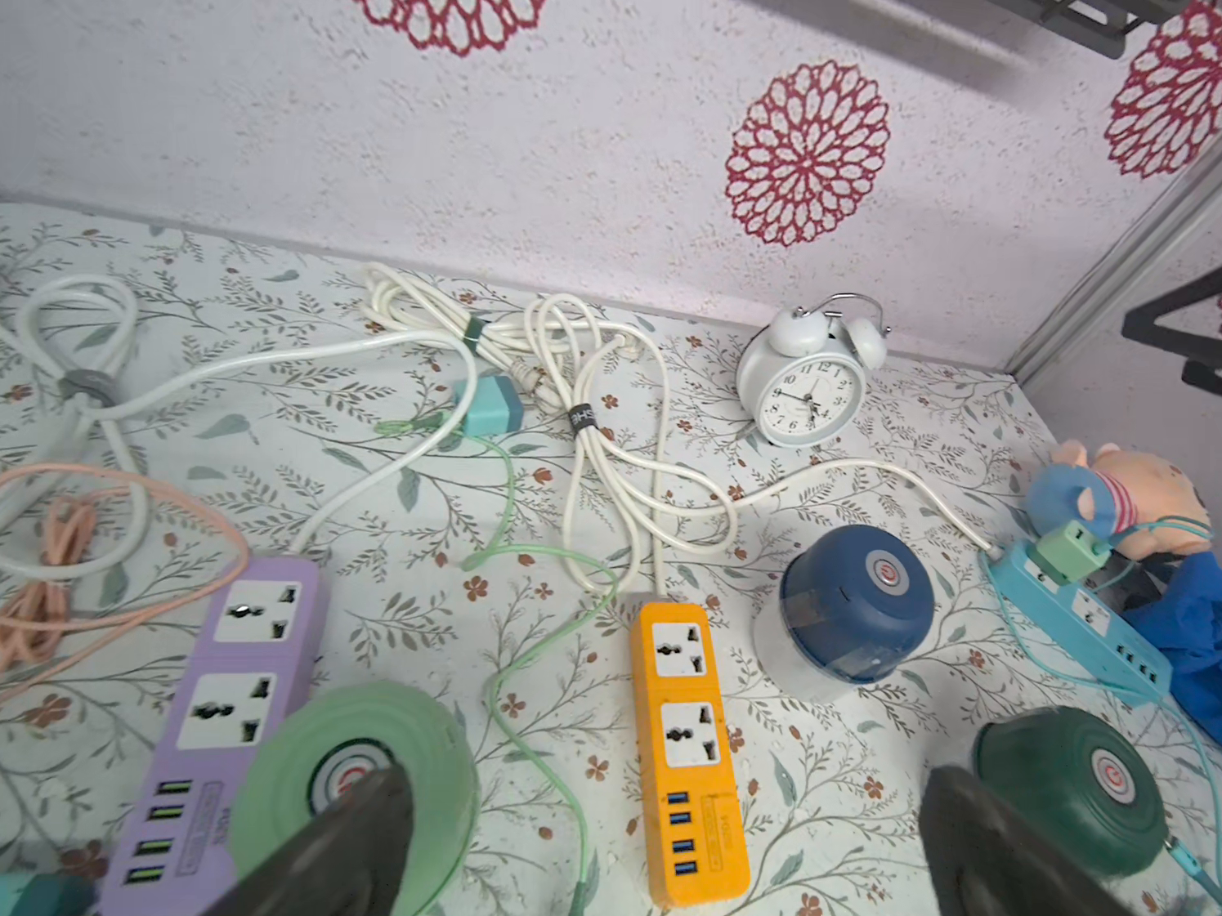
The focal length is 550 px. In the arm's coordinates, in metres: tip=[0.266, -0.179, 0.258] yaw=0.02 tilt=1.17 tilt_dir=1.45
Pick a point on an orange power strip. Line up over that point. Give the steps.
Orange power strip: at (683, 748)
Going straight down, the gripper lands at: (531, 902)
Gap right in the image ≈ 0.072 m
Gap up in the image ≈ 0.068 m
Image right, in the arm's axes = (cos(yaw), sin(yaw)) = (cos(0.02), sin(0.02)) = (1.000, 0.020)
Image up, in the arm's axes = (-sin(yaw), cos(yaw)) = (-0.020, 1.000)
Move = gap right × image right + gap up × image up = 0.072 × (1.000, 0.020) + 0.068 × (-0.020, 1.000) = (0.071, 0.069) m
New position = tip + move = (0.266, -0.179) + (0.071, 0.069) = (0.337, -0.110) m
Distance to move = √(0.071² + 0.069²) = 0.099 m
Already lined up (within 0.02 m)? 0.099 ≥ 0.02, so no
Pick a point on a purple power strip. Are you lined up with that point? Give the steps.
Purple power strip: at (221, 730)
Going straight down, the gripper lands at: (531, 902)
Gap right in the image ≈ -0.158 m
Gap up in the image ≈ 0.058 m
Image right, in the arm's axes = (cos(yaw), sin(yaw)) = (cos(0.02), sin(0.02)) = (1.000, 0.020)
Image up, in the arm's axes = (-sin(yaw), cos(yaw)) = (-0.020, 1.000)
Move = gap right × image right + gap up × image up = -0.158 × (1.000, 0.020) + 0.058 × (-0.020, 1.000) = (-0.159, 0.055) m
New position = tip + move = (0.266, -0.179) + (-0.159, 0.055) = (0.107, -0.124) m
Distance to move = √((-0.159)² + 0.055²) = 0.168 m
Lined up (within 0.02 m)? 0.168 ≥ 0.02, so no
